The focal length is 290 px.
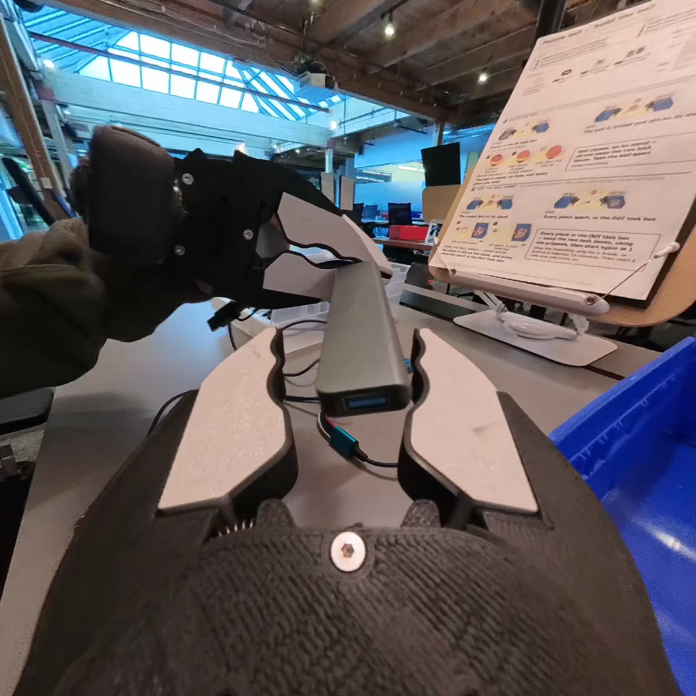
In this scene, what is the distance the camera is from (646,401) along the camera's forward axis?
203 mm

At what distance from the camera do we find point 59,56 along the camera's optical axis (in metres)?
4.436

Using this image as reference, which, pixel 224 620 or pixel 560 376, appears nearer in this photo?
pixel 224 620

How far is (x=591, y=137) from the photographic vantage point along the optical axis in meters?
0.400

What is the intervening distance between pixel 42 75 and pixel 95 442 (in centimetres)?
721.4

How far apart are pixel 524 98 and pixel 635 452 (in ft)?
1.856

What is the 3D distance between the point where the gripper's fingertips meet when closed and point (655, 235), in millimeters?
416

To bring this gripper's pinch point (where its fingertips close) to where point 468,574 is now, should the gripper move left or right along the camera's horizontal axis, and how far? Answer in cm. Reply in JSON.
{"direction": "right", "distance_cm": 1.9}

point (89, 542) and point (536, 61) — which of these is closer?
point (89, 542)

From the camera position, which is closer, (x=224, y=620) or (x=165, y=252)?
(x=224, y=620)

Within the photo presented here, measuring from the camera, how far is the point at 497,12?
3.674 metres

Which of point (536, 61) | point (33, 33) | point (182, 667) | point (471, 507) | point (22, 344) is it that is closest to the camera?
point (182, 667)

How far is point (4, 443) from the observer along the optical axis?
3.522ft

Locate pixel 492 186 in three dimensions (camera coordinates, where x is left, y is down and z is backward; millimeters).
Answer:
(-237, -266, -481)

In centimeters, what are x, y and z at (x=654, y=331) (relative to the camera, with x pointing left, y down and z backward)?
(-226.9, -12.5, -215.9)

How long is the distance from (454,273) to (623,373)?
269 mm

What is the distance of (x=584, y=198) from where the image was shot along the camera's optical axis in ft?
1.271

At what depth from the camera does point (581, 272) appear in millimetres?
370

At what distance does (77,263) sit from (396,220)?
4854 millimetres

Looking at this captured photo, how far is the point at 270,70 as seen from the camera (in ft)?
15.163

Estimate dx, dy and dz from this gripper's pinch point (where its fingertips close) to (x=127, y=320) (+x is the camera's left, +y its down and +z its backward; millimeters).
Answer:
(173, -14, -84)

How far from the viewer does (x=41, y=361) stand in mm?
221

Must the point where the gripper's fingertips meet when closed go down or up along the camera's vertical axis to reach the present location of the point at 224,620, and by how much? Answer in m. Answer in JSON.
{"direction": "down", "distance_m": 0.048}

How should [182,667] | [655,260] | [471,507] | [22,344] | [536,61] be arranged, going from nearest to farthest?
[182,667]
[471,507]
[22,344]
[655,260]
[536,61]

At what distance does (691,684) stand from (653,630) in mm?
175

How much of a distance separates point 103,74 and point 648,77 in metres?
7.564

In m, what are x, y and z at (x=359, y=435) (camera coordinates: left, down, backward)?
(-0.011, 0.082, -0.274)
